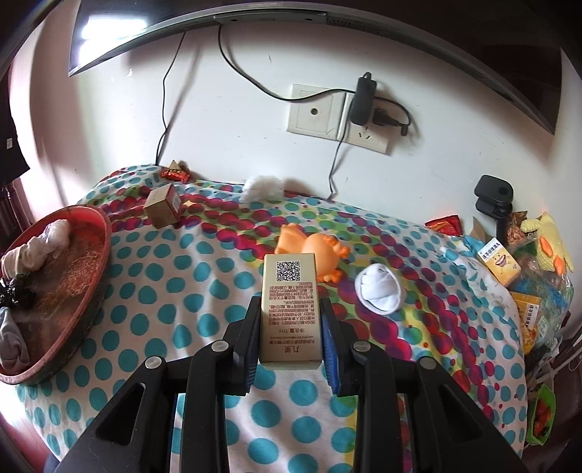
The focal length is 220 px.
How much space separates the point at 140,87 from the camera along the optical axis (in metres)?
0.31

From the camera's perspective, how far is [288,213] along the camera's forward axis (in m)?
0.36

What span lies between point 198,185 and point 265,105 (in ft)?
0.67

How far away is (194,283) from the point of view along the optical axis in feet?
0.77

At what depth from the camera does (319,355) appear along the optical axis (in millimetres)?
89

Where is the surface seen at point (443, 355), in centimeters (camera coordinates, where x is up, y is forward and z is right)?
(-12.5, 19.3, 17.8)

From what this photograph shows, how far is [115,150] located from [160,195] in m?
0.35

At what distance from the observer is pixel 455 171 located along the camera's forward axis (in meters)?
0.32

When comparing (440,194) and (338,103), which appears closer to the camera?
(338,103)

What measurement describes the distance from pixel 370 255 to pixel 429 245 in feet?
0.48

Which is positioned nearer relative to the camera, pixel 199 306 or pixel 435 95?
pixel 199 306

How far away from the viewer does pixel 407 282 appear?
0.903 feet

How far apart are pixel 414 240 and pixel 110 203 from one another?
0.57 metres

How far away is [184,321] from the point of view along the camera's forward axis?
0.649ft

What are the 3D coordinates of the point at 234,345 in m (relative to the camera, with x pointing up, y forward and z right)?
(-0.037, 0.077, -0.021)

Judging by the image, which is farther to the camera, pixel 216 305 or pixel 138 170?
pixel 138 170

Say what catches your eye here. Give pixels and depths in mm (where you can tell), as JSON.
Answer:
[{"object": "white fluffy ball", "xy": [264, 185], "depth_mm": 361}, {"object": "orange rubber toy", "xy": [327, 254], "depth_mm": 240}, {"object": "white rolled sock", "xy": [379, 289], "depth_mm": 217}, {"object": "red wrapper", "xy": [176, 174], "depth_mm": 407}, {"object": "yellow plush toy", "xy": [549, 242]}, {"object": "small brown box", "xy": [163, 210], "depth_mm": 279}]

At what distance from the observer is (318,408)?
0.505 feet
